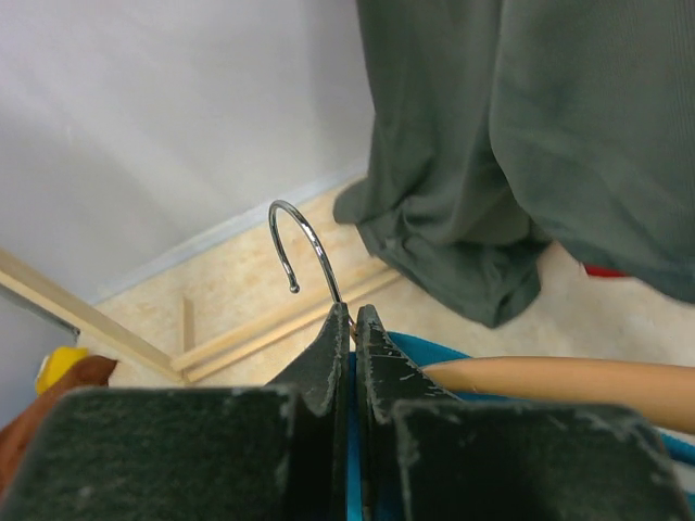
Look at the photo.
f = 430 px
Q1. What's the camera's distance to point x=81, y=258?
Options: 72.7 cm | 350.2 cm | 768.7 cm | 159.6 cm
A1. 72.7 cm

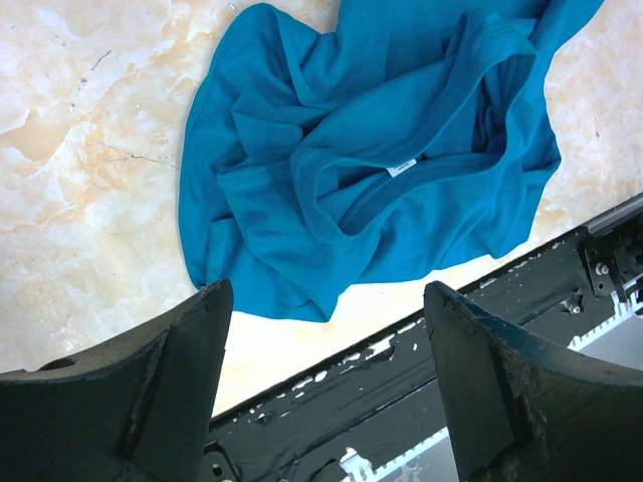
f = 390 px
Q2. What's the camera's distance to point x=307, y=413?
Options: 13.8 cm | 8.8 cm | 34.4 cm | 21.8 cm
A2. 34.4 cm

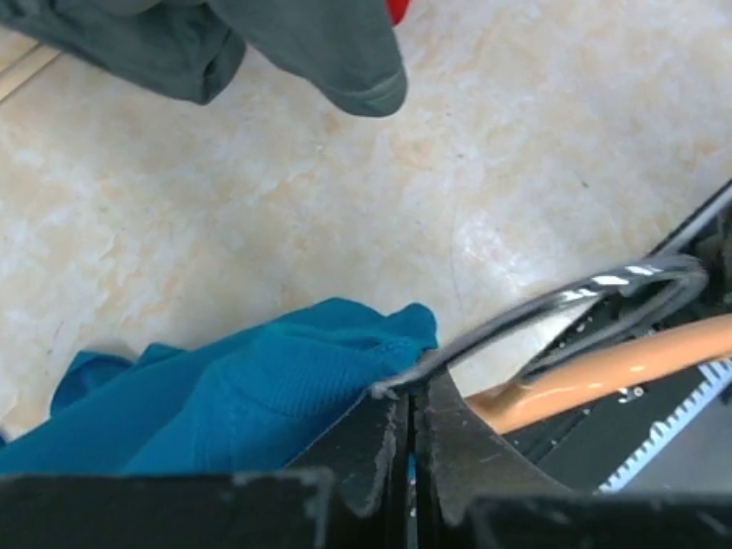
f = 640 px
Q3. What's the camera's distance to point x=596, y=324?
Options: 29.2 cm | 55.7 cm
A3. 55.7 cm

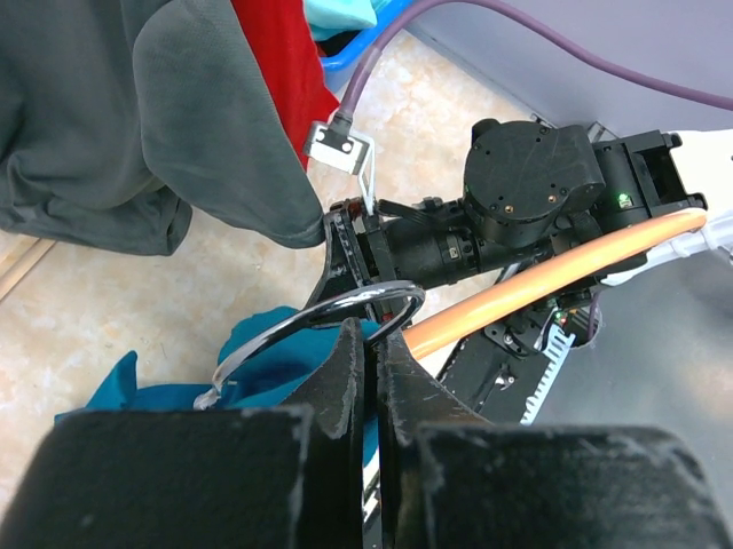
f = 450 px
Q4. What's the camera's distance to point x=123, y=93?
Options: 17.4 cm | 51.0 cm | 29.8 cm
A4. 29.8 cm

